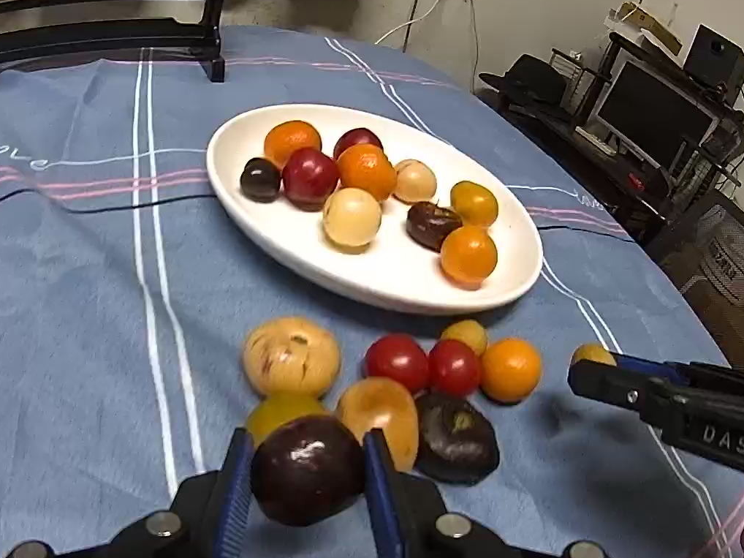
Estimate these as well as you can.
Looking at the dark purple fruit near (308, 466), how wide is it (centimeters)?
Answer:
3.0
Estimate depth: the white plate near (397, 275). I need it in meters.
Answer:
0.280
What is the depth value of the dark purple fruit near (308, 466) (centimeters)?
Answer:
10.6
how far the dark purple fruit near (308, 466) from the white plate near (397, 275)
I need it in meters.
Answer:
0.194
